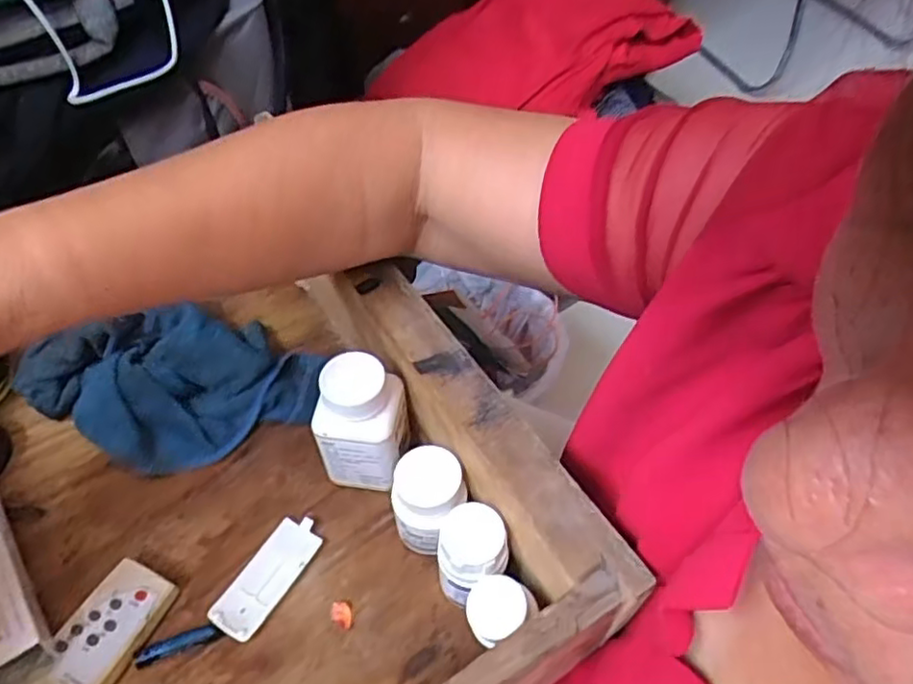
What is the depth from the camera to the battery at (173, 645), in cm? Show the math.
Edge pixels: (134, 660), (219, 628)
Actual span across the line of sight ≈ 4.8 cm
Span in the image = √((219 - 134)² + (660 - 628)²) = 91 px
Focal length ≈ 660 px
Depth = focal length · actual span / span in the image = 660 · 4.8 / 91 = 34.8 cm
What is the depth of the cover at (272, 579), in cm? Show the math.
Edge pixels: (313, 521), (222, 632)
Actual span across the line of sight ≈ 8.2 cm
Span in the image = √((313 - 222)² + (632 - 521)²) = 144 px
Depth = focal length · actual span / span in the image = 660 · 8.2 / 144 = 37.6 cm
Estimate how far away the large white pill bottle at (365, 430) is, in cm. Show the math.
Edge pixels: (358, 350), (358, 488)
Actual span across the line of sight ≈ 8.0 cm
Span in the image = 488 - 350 = 138 px
Depth = focal length · actual span / span in the image = 660 · 8.0 / 138 = 38.3 cm
